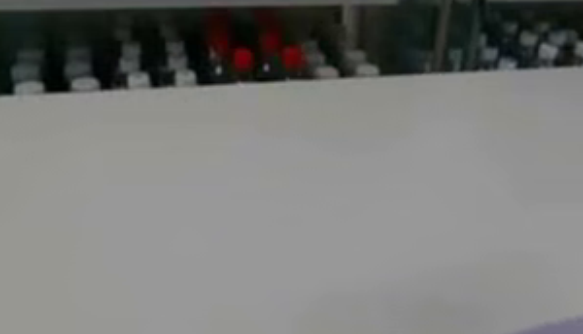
[INFO] farther object (point (61, 144) | point (352, 84)): Point (352, 84)
[INFO] point (41, 20) distance to camera: 106.7 cm
[INFO] point (22, 6) camera depth: 85.8 cm
[INFO] farther target (point (228, 51), point (317, 171)): Point (228, 51)
[INFO] point (82, 24) camera depth: 108.6 cm
